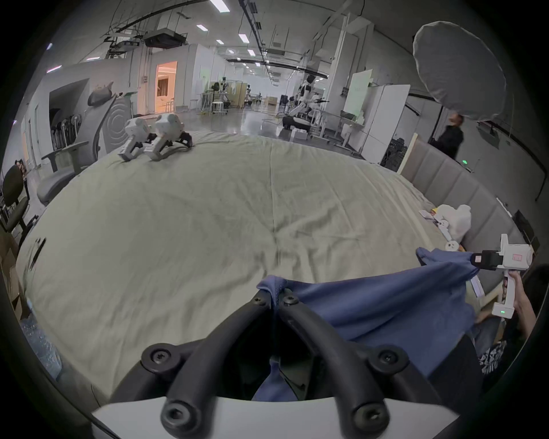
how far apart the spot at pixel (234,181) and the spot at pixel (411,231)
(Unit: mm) 651 millimetres
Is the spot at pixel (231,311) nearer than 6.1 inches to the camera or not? nope
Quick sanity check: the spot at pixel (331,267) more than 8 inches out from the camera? yep
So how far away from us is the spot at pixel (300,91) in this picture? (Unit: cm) 301.5 centimetres
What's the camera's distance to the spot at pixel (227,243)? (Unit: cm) 29.6 centimetres
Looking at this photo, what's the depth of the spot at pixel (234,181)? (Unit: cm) 46.5 centimetres
